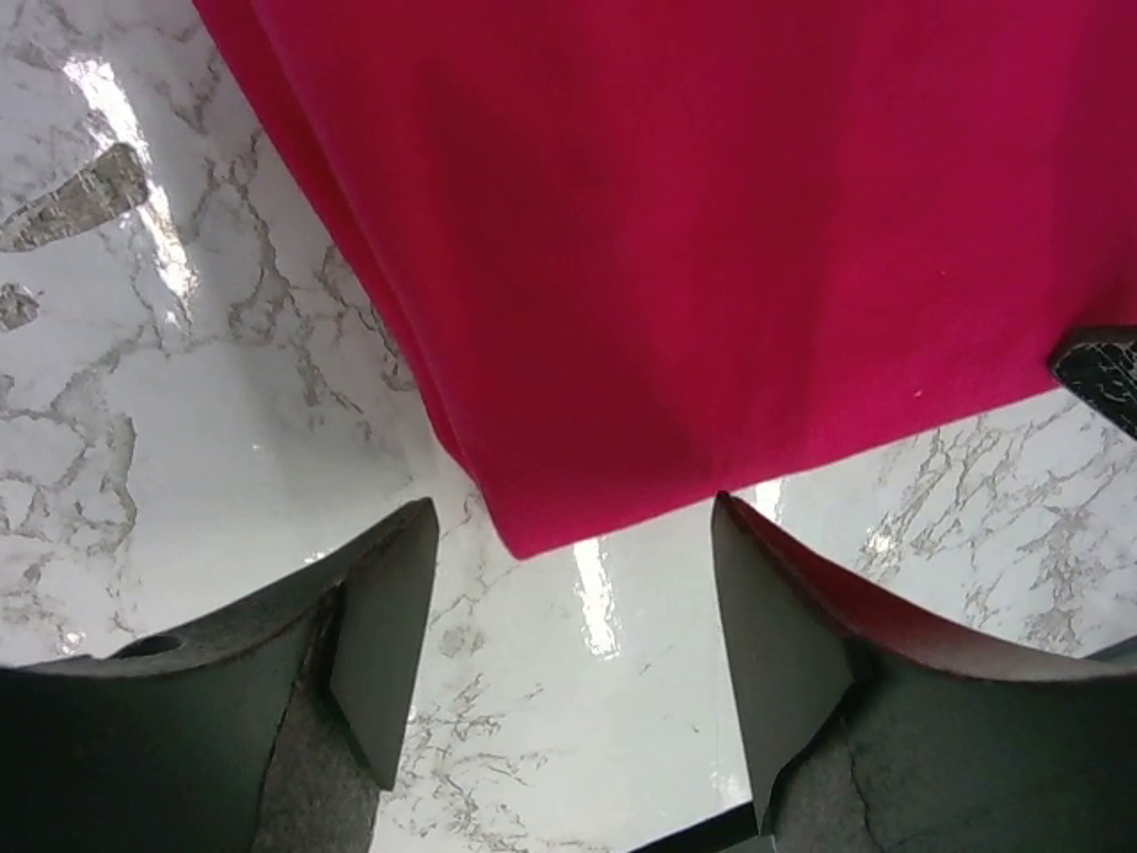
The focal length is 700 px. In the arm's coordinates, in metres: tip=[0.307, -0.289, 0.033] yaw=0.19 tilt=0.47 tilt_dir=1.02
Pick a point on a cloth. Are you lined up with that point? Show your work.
Cloth: at (684, 249)
Where the gripper would land: (571, 516)
Gap right in the image ≈ 0.022 m
Gap up in the image ≈ 0.056 m
Image right, in the arm's axes = (cos(yaw), sin(yaw)) = (cos(0.19), sin(0.19)) = (0.982, 0.189)
Image up, in the arm's axes = (-sin(yaw), cos(yaw)) = (-0.189, 0.982)
Move = gap right × image right + gap up × image up = 0.022 × (0.982, 0.189) + 0.056 × (-0.189, 0.982) = (0.011, 0.059) m
Target = tip + move = (0.307, -0.289) + (0.011, 0.059) = (0.318, -0.230) m
Distance to move = √(0.011² + 0.059²) = 0.060 m
Lined up (within 0.02 m)? 0.060 ≥ 0.02, so no
